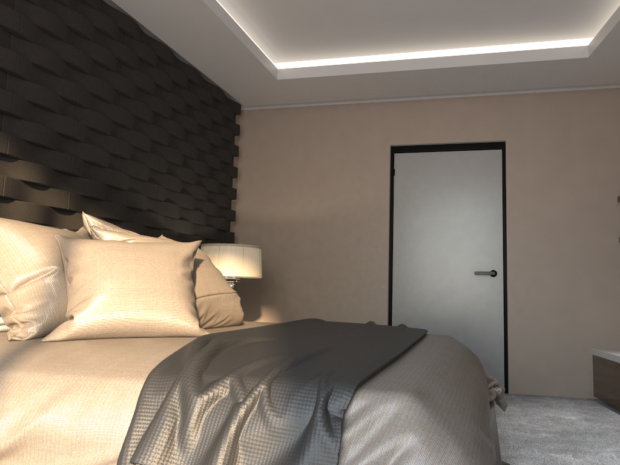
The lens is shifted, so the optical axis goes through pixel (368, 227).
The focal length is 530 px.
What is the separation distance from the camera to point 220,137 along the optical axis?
4.55m

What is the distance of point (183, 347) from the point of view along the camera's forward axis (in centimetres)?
151

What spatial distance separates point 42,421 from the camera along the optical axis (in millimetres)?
1337

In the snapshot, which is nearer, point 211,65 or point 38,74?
point 38,74

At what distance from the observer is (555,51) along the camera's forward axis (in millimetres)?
3896

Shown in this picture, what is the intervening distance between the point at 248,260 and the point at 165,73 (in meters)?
1.44

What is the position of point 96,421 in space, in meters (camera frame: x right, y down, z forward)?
(-0.67, 0.48, 1.32)

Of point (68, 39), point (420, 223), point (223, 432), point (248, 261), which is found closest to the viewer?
point (223, 432)

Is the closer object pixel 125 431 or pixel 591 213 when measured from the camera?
pixel 125 431

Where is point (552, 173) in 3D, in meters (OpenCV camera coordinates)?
(1.52, -0.45, 4.41)

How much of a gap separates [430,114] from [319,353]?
354 cm

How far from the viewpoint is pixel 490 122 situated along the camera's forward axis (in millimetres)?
4581

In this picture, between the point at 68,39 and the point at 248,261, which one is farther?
the point at 248,261

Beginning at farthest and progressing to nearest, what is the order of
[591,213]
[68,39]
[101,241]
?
1. [591,213]
2. [68,39]
3. [101,241]

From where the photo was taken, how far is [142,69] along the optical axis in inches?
140

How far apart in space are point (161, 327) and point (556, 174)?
3.51 m

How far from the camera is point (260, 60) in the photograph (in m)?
4.03

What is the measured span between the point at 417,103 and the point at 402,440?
3.93 m

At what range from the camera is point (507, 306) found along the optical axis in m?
4.41

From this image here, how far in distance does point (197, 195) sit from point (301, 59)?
55.0 inches

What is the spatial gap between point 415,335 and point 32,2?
2487 mm

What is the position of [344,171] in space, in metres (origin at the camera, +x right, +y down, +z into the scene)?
(-0.22, -0.51, 4.82)

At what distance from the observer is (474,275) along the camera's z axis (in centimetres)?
451
